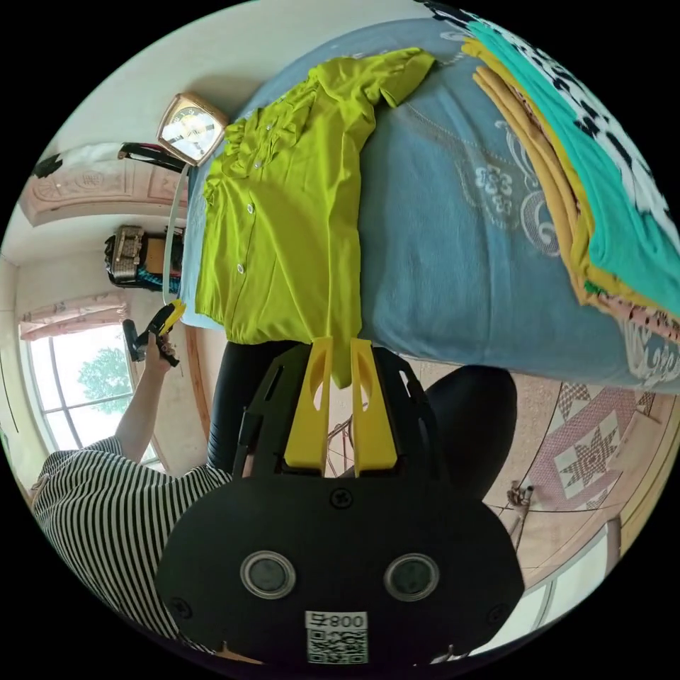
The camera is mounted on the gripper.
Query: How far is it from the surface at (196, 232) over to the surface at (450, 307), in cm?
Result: 96.4
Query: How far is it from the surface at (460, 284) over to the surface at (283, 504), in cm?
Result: 19.1
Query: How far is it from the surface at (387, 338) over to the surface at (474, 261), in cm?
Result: 11.7
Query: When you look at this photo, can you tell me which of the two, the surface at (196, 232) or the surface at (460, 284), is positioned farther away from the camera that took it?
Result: surface at (196, 232)
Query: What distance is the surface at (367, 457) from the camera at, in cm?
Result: 6.1
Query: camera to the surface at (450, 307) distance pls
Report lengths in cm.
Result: 16.2
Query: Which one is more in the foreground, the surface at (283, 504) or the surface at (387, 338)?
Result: surface at (283, 504)
